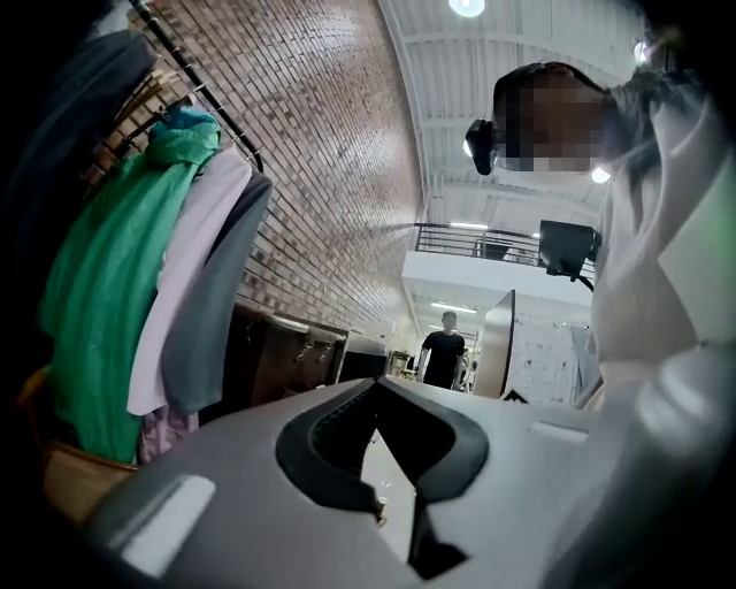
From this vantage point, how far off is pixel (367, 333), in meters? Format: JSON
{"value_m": 2.211}
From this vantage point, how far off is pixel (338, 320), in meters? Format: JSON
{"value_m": 1.516}
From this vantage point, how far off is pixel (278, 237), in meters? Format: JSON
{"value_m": 0.828}
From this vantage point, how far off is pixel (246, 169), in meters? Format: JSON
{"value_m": 0.278}
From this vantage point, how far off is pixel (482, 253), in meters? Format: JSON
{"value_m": 3.048}
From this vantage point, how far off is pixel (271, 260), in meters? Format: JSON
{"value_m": 0.815}
